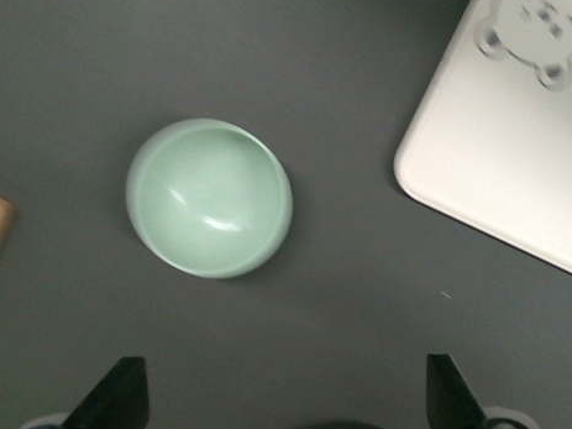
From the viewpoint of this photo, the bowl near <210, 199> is 18 inches away.
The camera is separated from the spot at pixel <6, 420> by 20 inches.
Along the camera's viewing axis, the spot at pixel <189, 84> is 18 inches out.
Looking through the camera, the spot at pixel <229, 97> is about 18 inches away.
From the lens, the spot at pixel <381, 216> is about 19 inches away.
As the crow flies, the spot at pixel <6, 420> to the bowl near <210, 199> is 12 inches.
